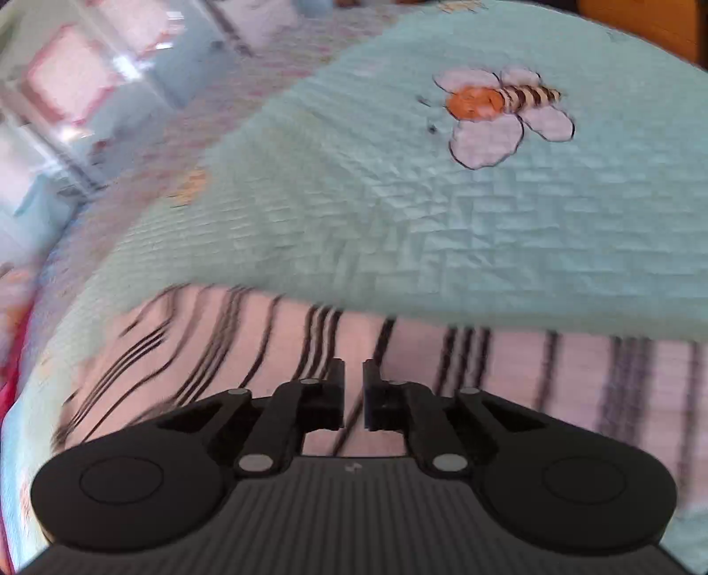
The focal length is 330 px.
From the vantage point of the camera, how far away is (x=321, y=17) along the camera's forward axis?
88.2 cm

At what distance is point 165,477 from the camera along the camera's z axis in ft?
0.15

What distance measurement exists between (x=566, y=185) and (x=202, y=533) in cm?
25.2

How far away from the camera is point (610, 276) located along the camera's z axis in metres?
0.15

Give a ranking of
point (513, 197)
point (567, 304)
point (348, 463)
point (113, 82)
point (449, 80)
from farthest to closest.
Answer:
point (113, 82)
point (449, 80)
point (513, 197)
point (567, 304)
point (348, 463)

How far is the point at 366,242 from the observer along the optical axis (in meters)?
0.24

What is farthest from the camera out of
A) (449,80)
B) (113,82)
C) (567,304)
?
(113,82)

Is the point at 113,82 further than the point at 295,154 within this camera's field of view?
Yes

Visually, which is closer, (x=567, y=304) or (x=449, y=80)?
(x=567, y=304)

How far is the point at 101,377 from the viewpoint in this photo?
1.063ft

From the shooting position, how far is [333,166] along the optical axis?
12.25 inches

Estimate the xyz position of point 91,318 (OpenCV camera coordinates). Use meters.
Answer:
(-0.465, 0.049, 0.447)

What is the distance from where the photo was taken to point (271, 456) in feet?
0.19

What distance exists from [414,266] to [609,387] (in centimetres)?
13.8

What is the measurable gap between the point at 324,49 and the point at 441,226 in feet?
2.02

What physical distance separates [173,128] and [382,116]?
0.88 m

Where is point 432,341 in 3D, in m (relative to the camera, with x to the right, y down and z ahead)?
(0.042, 0.027, 0.173)

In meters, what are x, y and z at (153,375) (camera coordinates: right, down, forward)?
(-0.195, 0.082, 0.271)

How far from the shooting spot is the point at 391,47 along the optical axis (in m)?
0.43

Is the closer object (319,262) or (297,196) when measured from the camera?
(319,262)

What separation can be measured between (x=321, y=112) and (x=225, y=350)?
1.077ft

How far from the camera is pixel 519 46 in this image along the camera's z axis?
11.47 inches

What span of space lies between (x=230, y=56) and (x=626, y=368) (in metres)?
2.28
